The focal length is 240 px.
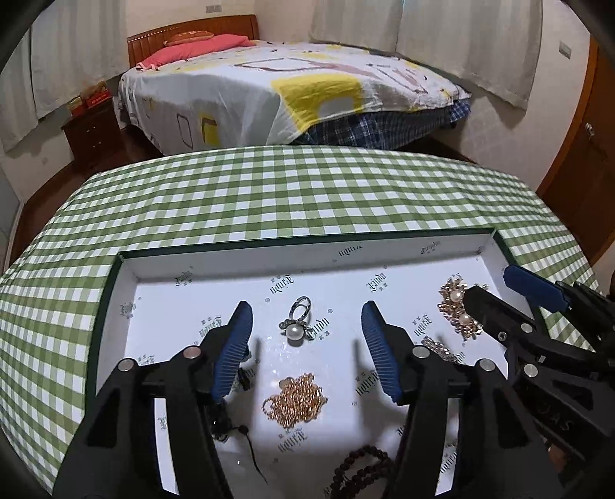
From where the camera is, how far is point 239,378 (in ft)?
0.410

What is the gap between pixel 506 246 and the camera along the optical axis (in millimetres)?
160

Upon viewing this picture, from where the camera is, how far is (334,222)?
22.6 centimetres

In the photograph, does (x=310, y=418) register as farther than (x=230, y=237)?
No

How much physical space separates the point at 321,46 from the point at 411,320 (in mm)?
1771

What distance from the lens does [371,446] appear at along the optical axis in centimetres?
10.0

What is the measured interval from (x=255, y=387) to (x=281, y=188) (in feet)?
0.689

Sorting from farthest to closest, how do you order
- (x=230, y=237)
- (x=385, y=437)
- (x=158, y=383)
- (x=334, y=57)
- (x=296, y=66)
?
(x=334, y=57)
(x=296, y=66)
(x=230, y=237)
(x=385, y=437)
(x=158, y=383)

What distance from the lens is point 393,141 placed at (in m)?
0.647

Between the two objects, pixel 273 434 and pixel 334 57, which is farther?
pixel 334 57

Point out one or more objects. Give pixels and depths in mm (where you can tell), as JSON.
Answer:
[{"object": "white box tray", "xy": [269, 265], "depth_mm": 165}, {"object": "pearl ring", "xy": [296, 324]}, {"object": "gold chain", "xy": [296, 400]}, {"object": "black cord", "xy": [243, 430]}]

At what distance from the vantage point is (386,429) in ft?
0.350

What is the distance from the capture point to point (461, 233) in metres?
0.171

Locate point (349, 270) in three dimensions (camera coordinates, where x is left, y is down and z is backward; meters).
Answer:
(-0.032, 0.018, -0.177)

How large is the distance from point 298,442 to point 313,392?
34 mm

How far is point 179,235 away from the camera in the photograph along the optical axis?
8.24 inches

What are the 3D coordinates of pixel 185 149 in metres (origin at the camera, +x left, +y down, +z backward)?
(0.388, -0.312, -0.635)

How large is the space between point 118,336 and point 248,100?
0.379m
